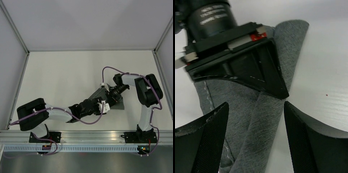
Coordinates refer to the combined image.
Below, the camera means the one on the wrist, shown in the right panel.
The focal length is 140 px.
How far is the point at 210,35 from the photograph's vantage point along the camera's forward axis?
5.71 inches

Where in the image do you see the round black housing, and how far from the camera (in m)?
(211,14), 0.146 m

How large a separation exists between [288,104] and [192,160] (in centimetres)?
9.8

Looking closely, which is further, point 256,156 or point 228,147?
point 228,147

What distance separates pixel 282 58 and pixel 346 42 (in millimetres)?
95

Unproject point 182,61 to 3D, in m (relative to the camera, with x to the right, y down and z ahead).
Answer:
(-0.084, -0.027, 0.147)

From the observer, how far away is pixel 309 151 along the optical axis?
0.078 m

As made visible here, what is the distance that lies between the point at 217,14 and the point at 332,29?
17.3cm

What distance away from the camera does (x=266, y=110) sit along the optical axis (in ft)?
0.635

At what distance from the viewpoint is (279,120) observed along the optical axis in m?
0.202

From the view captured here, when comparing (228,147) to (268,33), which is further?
(268,33)

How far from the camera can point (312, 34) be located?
0.232 metres

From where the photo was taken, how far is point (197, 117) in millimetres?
282

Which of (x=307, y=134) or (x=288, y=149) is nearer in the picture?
(x=307, y=134)

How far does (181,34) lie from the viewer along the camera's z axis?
1.302 ft

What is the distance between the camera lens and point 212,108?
0.272 meters

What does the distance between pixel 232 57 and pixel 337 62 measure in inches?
5.85

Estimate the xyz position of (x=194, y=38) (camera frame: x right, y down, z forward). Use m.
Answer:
(-0.075, -0.053, 0.156)
